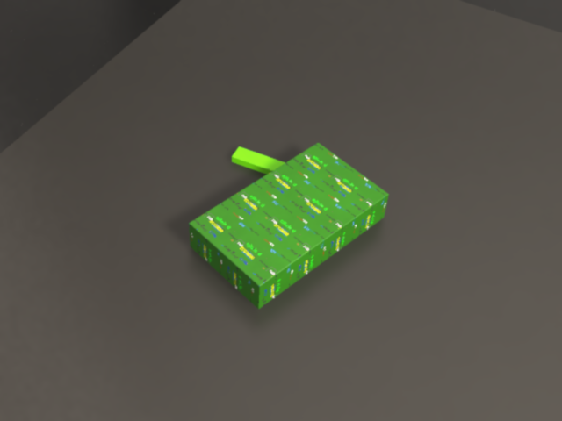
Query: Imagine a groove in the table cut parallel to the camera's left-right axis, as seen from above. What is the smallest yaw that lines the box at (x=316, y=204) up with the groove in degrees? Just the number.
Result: 43
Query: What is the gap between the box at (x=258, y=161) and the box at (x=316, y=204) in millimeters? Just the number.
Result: 7
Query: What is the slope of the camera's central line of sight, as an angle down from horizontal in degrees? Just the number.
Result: 47
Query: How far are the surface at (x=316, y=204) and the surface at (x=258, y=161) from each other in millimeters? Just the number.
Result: 139
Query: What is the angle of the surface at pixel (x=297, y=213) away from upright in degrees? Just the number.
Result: 90
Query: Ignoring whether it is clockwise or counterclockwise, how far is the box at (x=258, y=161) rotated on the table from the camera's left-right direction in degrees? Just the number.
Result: 24
